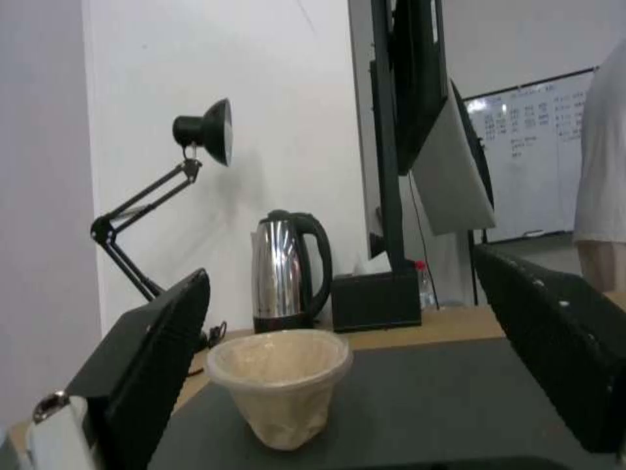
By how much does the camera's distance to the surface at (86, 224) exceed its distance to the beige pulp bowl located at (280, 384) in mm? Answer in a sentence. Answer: The gap is 721 millimetres.
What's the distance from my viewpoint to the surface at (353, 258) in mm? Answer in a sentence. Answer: I'd say 876 millimetres.
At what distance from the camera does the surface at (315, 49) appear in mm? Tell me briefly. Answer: Roughly 899 millimetres from the viewpoint.
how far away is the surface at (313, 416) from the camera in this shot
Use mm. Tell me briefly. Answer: Roughly 309 millimetres.
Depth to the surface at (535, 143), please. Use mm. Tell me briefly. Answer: 2402 millimetres, roughly.
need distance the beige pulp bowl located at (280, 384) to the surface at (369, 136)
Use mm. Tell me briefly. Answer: approx 2661 millimetres
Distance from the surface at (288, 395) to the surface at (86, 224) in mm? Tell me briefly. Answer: Estimated: 1008 millimetres.
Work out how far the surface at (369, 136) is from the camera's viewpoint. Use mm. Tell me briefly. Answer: 2767 millimetres, roughly.
